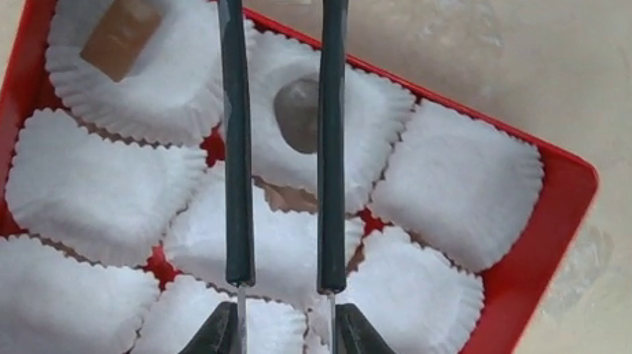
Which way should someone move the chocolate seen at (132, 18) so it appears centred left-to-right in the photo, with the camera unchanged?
right
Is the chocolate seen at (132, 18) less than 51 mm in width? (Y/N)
Y
